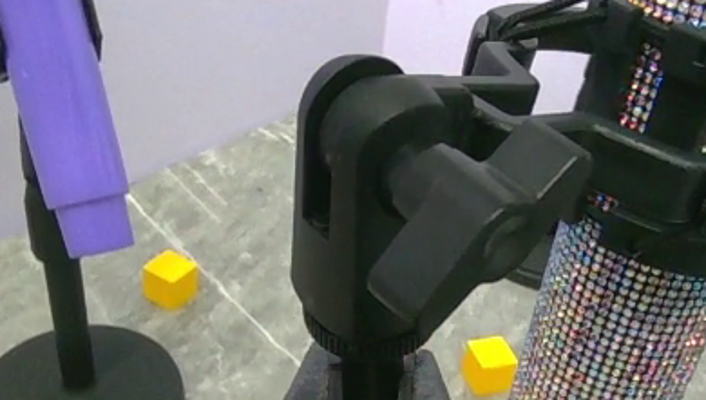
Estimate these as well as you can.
- more distant: the glittery copper microphone at (623, 348) or the purple microphone at (40, 31): The purple microphone.
- depth reading for the point at (42, 256): 381 mm.
- distance the purple microphone at (40, 31) to the glittery copper microphone at (623, 348): 239 mm.
- the point at (0, 371) to the point at (42, 256) dist: 104 mm.
- camera range gap the point at (201, 353) over the point at (13, 85): 189 mm.
